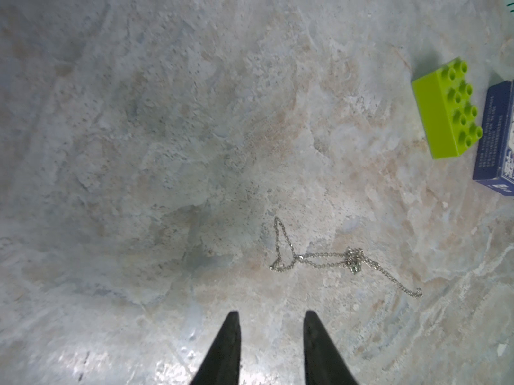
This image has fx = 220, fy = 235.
Q: Measure the gap from the fingertips to the blue card box at <507, 140>. I need it in centimetres. Format: JSON
A: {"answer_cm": 26}
Q: Measure the gap from the fingertips to the green brick at <444, 110>. I need it in centimetres. Format: JSON
A: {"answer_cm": 18}
